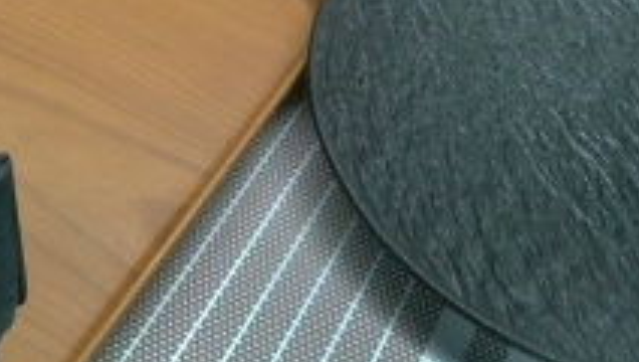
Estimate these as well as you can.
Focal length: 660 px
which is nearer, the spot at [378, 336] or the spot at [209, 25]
spot at [378, 336]
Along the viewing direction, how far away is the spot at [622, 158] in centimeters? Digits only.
23.3
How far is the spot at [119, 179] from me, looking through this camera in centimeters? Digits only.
21.9
